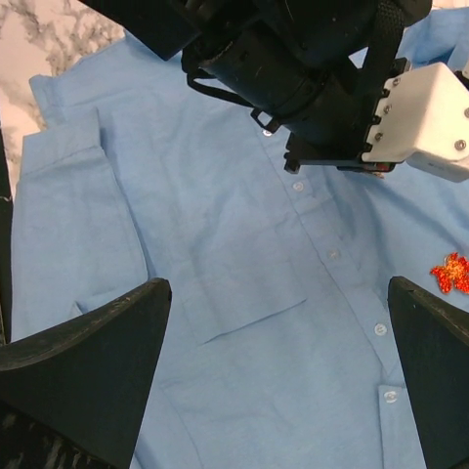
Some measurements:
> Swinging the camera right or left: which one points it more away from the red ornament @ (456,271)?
left
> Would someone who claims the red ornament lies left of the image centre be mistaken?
yes
